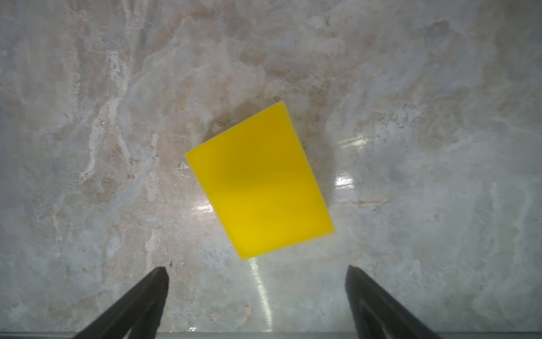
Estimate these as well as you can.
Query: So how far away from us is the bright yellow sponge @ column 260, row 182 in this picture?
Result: 12.1 cm
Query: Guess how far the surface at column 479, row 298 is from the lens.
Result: 14.7 cm
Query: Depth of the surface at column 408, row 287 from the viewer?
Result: 15.5 cm
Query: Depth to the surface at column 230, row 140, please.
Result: 11.7 cm
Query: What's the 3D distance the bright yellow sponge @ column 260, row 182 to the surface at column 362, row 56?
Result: 9.4 cm
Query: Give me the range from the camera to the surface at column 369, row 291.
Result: 7.4 cm
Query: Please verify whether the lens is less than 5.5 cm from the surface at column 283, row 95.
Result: No
